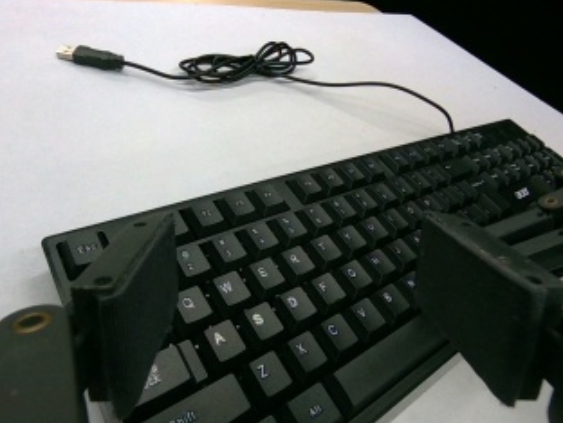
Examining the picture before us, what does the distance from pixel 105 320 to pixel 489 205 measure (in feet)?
0.908

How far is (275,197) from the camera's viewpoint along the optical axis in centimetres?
21.2

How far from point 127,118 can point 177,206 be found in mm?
104

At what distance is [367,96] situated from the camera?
0.386 m

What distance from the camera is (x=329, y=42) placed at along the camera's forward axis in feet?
1.500

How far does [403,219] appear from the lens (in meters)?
0.239

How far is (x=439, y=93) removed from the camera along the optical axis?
1.468 feet

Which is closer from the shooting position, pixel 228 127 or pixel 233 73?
pixel 228 127

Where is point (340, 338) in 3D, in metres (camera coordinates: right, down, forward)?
(0.025, 0.055, 0.170)

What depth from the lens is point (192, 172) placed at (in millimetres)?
241

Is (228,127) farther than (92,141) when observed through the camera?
Yes

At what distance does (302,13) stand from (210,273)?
43.3 cm

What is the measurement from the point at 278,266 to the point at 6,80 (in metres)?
0.218

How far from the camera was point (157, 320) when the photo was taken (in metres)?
0.088

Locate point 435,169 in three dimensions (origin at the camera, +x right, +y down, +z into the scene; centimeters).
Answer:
(11.1, -3.1, 28.6)

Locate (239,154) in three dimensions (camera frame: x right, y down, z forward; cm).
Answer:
(-2.9, -3.9, 26.7)

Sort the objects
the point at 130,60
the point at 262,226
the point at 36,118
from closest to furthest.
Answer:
the point at 262,226, the point at 36,118, the point at 130,60

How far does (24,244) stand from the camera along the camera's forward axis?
0.175 metres

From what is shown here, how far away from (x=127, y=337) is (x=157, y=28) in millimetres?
359

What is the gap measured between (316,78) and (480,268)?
1.096ft

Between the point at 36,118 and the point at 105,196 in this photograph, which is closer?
the point at 105,196

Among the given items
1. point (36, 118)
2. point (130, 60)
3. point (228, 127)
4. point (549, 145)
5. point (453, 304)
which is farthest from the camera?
point (549, 145)

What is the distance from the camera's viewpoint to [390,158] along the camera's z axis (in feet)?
0.907
